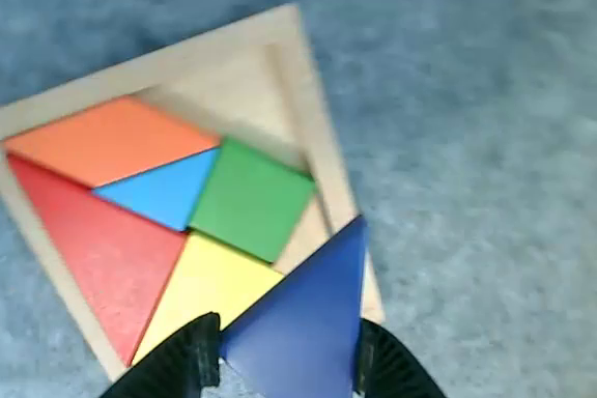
A time-of-flight sensor at the camera times light round trips. Which gives the shorter round trip: the green square or the blue triangle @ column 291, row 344?
the blue triangle
If the rule is 'grab the green square unless it is closer to the camera than the blue triangle', should the green square be grabbed?
yes
